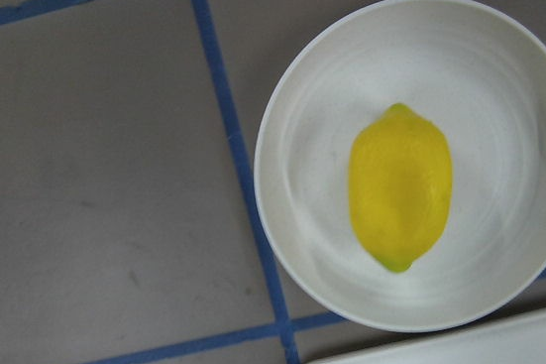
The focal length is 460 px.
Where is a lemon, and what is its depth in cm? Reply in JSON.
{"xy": [399, 166], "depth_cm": 23.6}
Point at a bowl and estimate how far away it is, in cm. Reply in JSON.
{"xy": [450, 57], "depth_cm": 27.8}
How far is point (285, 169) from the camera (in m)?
0.291
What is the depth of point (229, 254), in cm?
31.4
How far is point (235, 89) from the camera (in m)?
0.290
